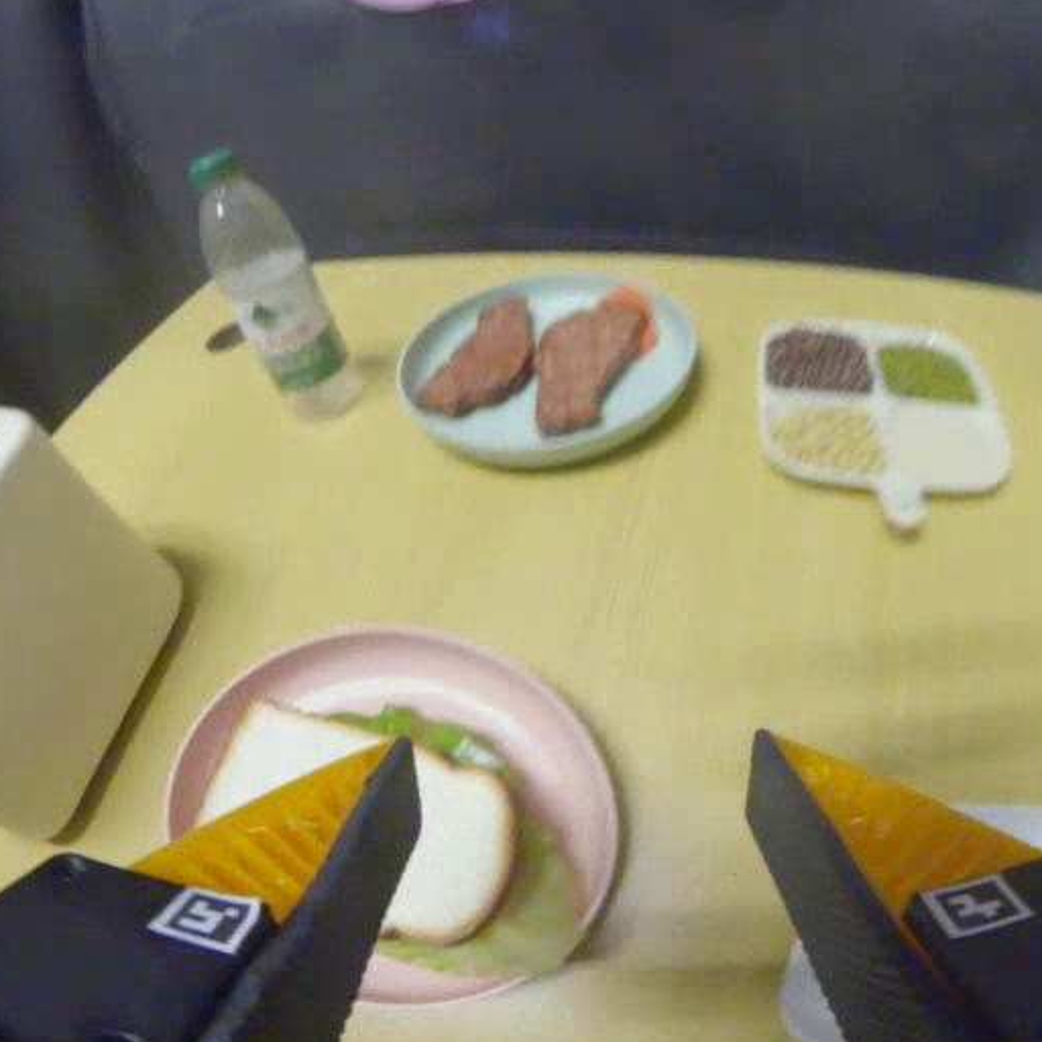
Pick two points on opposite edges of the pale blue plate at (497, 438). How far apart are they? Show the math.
Actual size ≈ 20.8 cm
Opposite edges: (397, 371), (690, 371)
Apparent size = 690 - 397 = 293 px
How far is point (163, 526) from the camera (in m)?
0.408
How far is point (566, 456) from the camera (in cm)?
40.1
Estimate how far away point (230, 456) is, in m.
0.452
